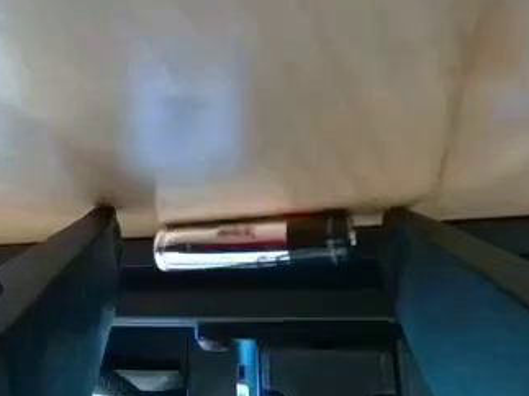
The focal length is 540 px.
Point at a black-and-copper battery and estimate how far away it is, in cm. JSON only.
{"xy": [311, 238], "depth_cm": 10.7}
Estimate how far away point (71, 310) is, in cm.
7.8
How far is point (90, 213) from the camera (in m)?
0.099
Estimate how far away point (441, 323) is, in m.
0.086
